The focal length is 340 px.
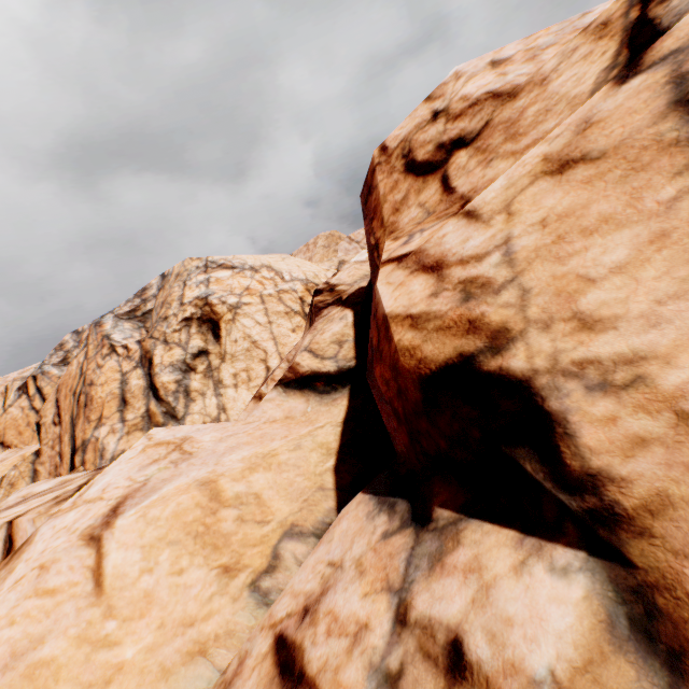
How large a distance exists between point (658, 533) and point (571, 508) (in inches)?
14.0

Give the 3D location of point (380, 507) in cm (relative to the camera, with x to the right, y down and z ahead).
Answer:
(33, 151, 318)

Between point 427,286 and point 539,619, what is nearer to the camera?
point 539,619

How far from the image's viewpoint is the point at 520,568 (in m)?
1.96

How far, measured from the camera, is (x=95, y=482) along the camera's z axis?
18.7 ft

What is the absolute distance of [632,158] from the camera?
7.45 feet

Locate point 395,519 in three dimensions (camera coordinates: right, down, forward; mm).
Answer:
(431, 1475, 2904)

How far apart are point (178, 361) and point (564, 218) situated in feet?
56.8

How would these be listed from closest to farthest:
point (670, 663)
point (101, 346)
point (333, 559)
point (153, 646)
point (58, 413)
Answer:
point (670, 663)
point (333, 559)
point (153, 646)
point (101, 346)
point (58, 413)

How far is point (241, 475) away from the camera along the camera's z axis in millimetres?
5035

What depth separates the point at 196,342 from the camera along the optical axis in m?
17.3

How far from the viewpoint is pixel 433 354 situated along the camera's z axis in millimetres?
2670

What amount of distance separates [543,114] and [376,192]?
9.69 ft

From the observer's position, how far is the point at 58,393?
2252cm

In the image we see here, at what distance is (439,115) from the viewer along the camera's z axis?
17.9 ft

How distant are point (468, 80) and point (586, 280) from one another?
4820 mm

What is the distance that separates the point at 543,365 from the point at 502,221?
1334mm

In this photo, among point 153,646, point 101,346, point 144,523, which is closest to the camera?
point 153,646

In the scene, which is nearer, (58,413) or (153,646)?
(153,646)

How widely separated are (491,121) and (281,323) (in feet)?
46.3

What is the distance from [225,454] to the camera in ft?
18.4

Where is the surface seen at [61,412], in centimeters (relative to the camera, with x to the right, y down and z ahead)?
(-1762, 426, 2148)

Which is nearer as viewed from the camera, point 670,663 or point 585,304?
point 670,663
